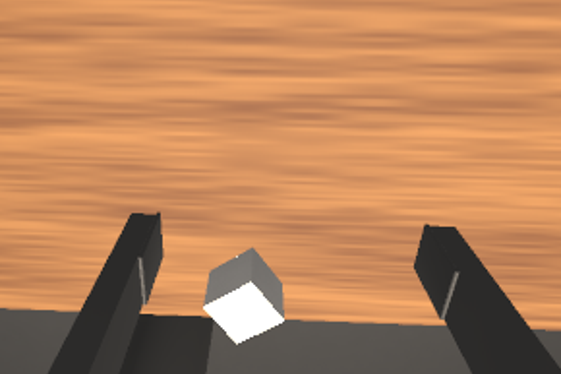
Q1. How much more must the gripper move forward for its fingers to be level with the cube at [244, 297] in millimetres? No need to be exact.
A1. ~46 millimeters

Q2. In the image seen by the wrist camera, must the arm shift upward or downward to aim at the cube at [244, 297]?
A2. down

